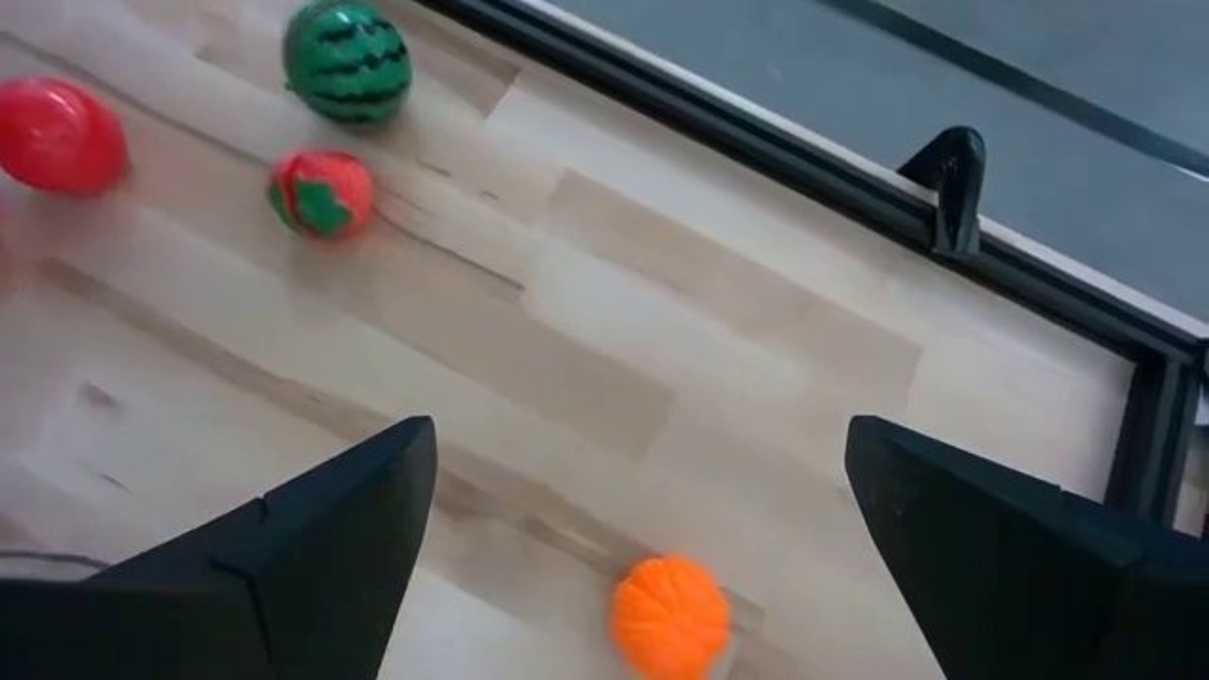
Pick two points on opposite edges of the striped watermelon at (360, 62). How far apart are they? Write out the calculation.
True size ≈ 5.9 cm
Opposite edges: (284, 62), (408, 62)
Size in the image = 408 - 284 = 124 px
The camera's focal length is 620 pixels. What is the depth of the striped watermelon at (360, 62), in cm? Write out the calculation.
Depth = focal length × true size / size in the image = 620 × 5.9 / 124 = 29.5 cm
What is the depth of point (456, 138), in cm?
34.8
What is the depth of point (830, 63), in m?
1.47
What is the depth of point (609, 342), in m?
0.32
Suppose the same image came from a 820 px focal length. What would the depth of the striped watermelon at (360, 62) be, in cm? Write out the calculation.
Depth = focal length × true size / size in the image = 820 × 5.9 / 124 = 39.0 cm
